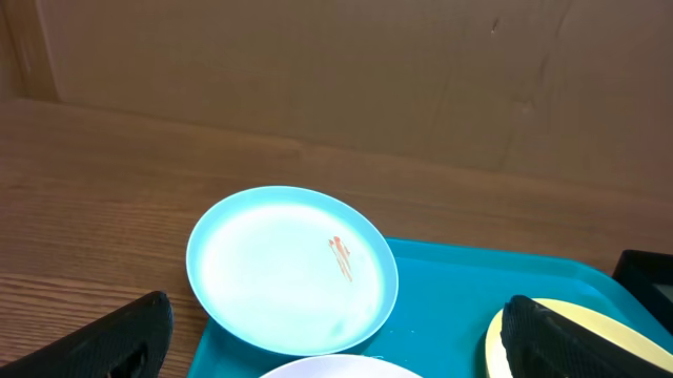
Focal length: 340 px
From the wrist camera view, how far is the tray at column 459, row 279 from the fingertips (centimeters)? 29.7 cm
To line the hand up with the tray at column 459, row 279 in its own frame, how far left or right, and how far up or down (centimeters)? right by 12.7 cm, down by 17.0 cm
